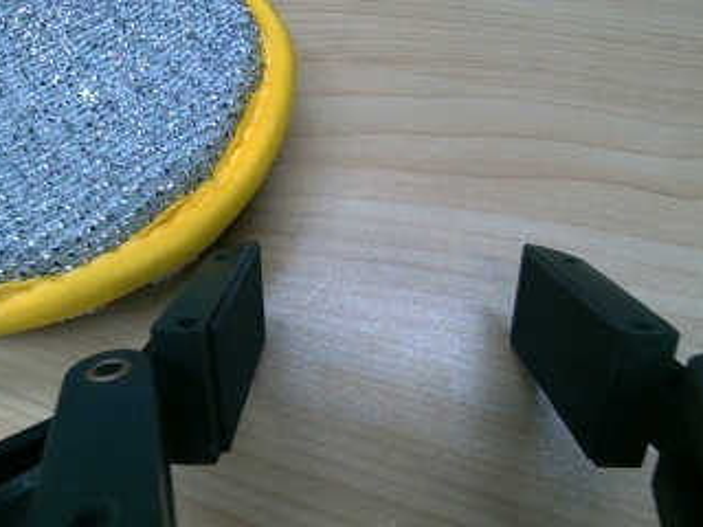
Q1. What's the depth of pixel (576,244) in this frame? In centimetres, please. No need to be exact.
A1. 12

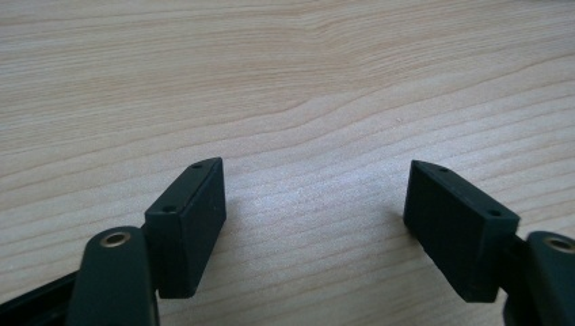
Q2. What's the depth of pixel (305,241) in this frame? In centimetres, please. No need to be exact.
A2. 10

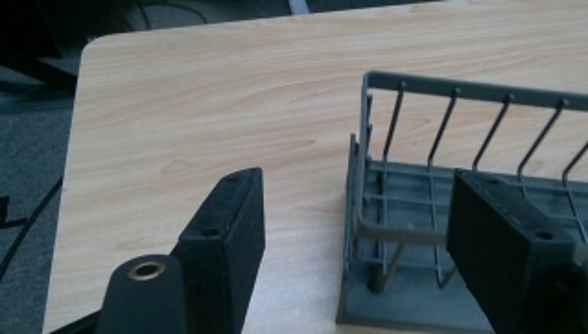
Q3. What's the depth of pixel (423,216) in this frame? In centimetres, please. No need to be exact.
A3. 26

